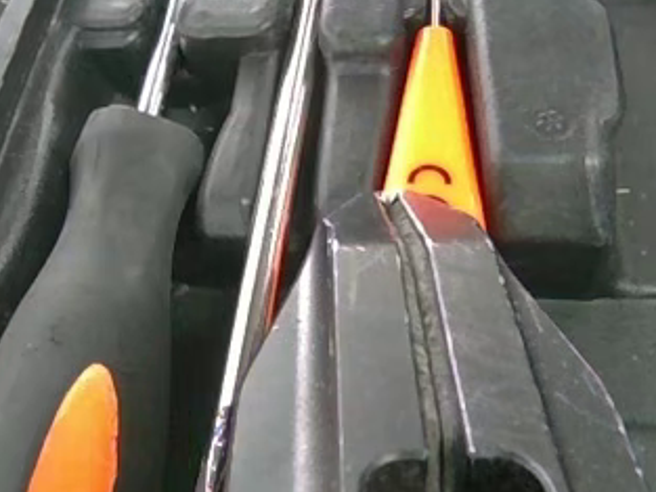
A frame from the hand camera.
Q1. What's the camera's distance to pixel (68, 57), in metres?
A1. The camera is 0.123 metres from pixel (68, 57).

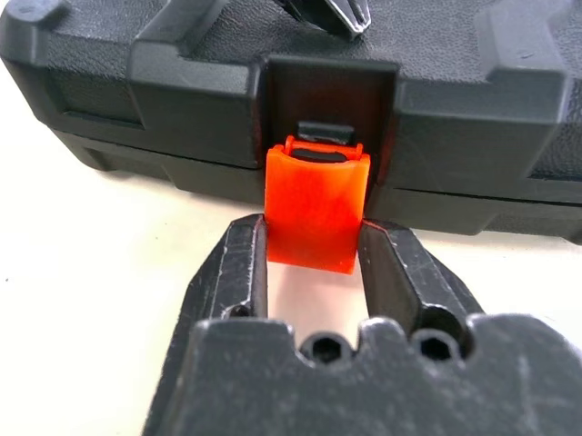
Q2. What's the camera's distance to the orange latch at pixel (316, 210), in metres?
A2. The camera is 0.101 metres from the orange latch at pixel (316, 210).

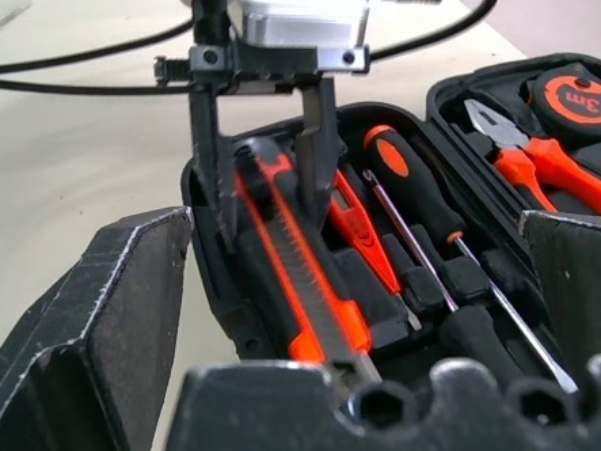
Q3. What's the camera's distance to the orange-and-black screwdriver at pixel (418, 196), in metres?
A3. The camera is 0.273 metres from the orange-and-black screwdriver at pixel (418, 196).

